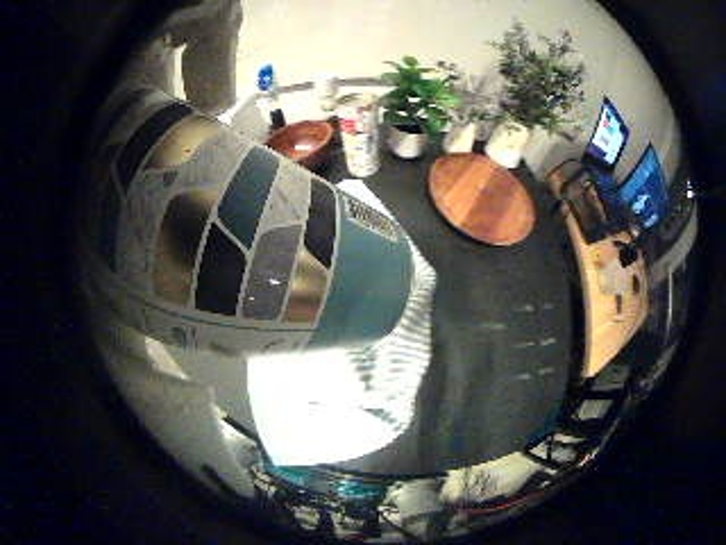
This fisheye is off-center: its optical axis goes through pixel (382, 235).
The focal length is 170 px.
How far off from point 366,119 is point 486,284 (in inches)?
15.15

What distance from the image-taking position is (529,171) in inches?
18.36

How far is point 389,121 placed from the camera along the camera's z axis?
33.0cm

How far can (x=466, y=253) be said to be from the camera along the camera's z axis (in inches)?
12.65

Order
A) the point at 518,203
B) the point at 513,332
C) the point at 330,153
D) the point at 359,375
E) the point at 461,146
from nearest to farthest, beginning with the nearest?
the point at 359,375, the point at 513,332, the point at 518,203, the point at 461,146, the point at 330,153

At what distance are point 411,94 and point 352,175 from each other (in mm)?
235

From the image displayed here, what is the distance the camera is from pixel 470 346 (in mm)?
237

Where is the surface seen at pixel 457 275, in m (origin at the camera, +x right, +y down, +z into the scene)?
(0.135, 0.086, 0.300)

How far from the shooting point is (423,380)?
21.2 cm

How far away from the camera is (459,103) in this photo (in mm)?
315

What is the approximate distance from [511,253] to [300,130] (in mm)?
616

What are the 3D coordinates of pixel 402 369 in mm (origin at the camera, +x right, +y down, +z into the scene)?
(22, 175, 177)

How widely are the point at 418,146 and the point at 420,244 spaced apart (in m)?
0.241

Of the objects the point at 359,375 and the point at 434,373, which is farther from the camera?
the point at 434,373

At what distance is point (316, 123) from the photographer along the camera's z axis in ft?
1.287

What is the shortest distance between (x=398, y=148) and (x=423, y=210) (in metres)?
0.175

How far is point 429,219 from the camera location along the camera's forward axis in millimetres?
358

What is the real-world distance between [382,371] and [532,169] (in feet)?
2.952

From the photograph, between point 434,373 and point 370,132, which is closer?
point 434,373

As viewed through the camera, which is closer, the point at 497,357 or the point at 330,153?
the point at 497,357

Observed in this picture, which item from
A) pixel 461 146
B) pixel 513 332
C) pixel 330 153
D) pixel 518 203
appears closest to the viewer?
pixel 513 332

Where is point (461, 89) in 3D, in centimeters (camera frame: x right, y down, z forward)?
(17.6, -32.0, 29.9)

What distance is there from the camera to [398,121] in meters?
0.335
